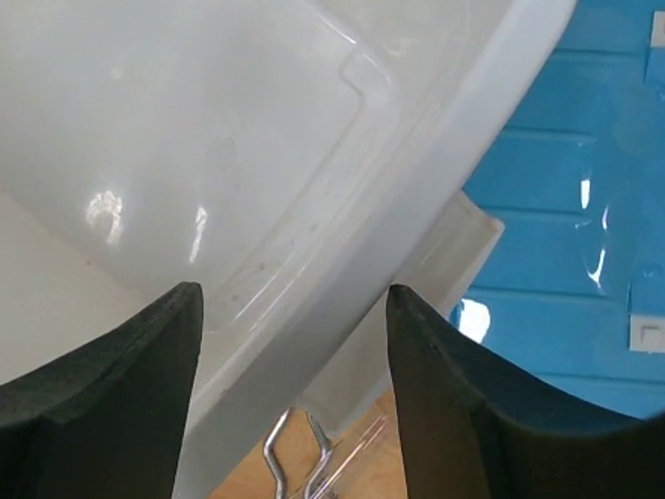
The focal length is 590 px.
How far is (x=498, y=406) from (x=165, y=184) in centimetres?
26.8

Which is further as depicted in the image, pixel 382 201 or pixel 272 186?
pixel 272 186

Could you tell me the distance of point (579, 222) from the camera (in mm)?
304

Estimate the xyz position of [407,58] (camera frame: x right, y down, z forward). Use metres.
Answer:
(0.038, -0.098, 0.295)

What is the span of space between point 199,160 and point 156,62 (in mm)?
58

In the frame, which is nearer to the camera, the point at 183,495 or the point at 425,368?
the point at 425,368

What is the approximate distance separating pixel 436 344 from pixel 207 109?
9.51 inches

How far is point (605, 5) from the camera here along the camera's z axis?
0.978 ft

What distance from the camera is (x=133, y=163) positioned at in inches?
12.34

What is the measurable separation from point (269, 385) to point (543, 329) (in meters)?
0.207

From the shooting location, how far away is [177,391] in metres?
0.123

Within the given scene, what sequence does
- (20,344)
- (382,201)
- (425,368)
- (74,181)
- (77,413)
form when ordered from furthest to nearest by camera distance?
(74,181) → (20,344) → (382,201) → (425,368) → (77,413)

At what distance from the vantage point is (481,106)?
13.6 cm

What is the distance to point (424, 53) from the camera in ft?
0.947

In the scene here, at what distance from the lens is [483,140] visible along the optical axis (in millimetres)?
137

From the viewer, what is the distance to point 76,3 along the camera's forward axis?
0.311 m

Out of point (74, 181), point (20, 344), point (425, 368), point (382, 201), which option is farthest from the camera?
point (74, 181)

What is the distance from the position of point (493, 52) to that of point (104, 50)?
0.810 feet

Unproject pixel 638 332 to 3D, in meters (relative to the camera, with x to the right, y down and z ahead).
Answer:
(0.156, 0.042, 0.304)

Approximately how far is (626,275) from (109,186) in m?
0.277

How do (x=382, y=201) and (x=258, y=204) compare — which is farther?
(x=258, y=204)

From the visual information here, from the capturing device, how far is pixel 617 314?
0.304 m

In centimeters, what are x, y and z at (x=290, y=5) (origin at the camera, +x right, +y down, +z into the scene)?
(-2.2, -13.0, 30.6)
